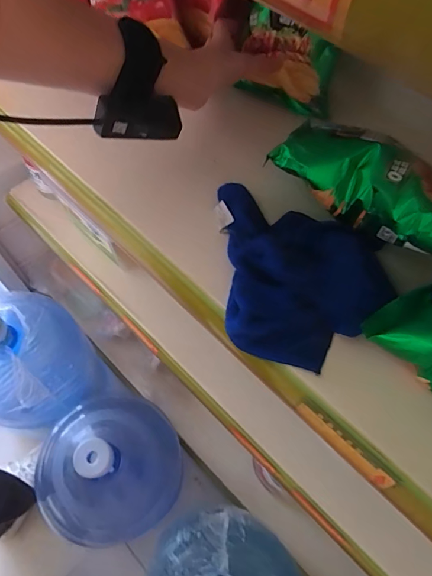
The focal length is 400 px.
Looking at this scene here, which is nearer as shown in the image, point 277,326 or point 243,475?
point 277,326

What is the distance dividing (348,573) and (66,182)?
0.876 meters

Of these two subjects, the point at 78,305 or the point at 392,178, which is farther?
the point at 78,305

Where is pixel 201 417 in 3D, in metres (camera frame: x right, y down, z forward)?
(-0.033, 0.298, 0.907)

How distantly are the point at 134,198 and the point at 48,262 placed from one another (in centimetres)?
49.8

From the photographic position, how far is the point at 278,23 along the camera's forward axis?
1.361 feet

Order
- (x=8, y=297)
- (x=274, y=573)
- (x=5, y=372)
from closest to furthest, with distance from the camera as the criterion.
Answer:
1. (x=274, y=573)
2. (x=5, y=372)
3. (x=8, y=297)

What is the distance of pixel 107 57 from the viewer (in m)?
0.302

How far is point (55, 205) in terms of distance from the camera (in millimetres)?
738

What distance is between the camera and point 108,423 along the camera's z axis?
705mm

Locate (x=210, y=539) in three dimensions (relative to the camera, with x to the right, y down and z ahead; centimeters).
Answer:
(-0.8, 39.0, 61.2)

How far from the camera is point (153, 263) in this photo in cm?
38.7

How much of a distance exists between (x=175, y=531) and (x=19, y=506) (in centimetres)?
37.8

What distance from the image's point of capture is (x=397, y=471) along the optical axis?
0.981 feet

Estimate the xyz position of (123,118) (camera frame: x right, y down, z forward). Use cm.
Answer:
(-7.6, -13.9, 32.4)

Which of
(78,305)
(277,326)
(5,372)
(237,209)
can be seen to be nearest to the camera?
(277,326)

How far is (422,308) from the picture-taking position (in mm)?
305

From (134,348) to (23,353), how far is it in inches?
9.38

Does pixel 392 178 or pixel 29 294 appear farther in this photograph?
pixel 29 294

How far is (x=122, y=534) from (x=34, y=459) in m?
0.391

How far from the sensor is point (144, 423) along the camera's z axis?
2.397 feet

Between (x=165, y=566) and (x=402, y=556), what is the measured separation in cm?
36.0

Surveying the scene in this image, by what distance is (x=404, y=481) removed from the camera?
0.975ft
